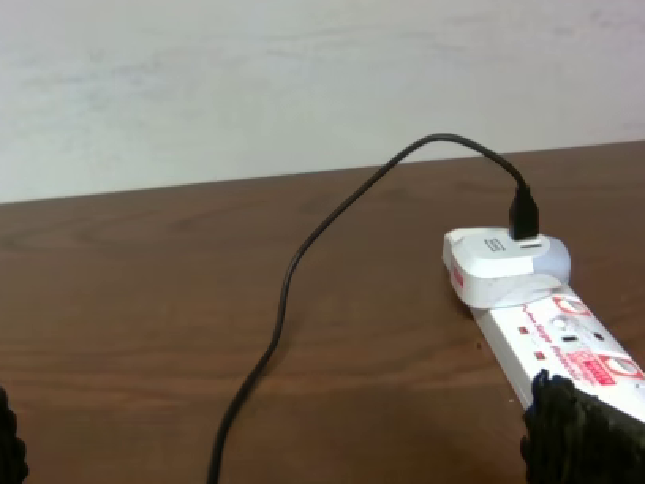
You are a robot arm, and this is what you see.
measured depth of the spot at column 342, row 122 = 58.8 cm.
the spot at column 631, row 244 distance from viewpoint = 43.9 cm.
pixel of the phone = No phone visible.
